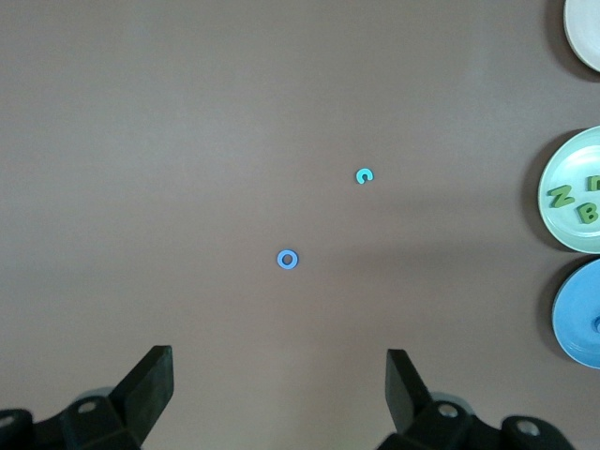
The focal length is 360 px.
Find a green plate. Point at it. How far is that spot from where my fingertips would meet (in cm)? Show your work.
Where the fingertips would meet: at (280, 366), depth ≈ 16.4 cm
Green plate: at (569, 183), depth ≈ 57.1 cm
Ahead = object depth − fingertip depth = 57.1 − 16.4 = 40.7 cm
Right of the fingertips ≈ 43.3 cm
Down from the fingertips ≈ -13.5 cm
Distance = √(ahead² + right² + down²) = √(40.7² + 43.3² + (-13.5)²) = 60.9 cm
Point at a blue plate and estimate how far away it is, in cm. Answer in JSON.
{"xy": [576, 313], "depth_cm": 60.4}
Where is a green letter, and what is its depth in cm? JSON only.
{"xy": [561, 201], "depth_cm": 57.4}
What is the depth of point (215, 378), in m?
0.64
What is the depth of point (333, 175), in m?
0.58
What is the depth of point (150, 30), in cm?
55.0
